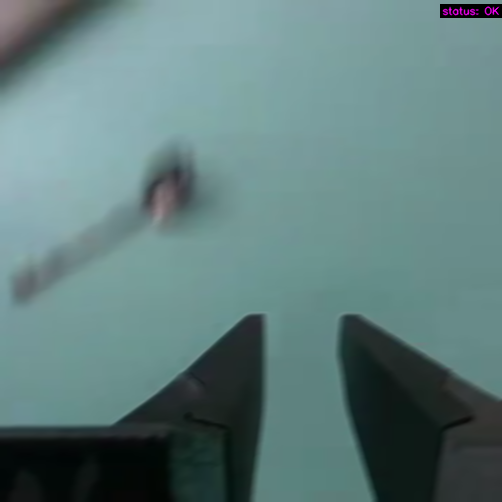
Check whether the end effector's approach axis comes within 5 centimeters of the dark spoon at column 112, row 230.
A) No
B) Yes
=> A)
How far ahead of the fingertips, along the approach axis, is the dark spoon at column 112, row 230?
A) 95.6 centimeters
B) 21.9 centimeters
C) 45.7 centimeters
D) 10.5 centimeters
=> B)
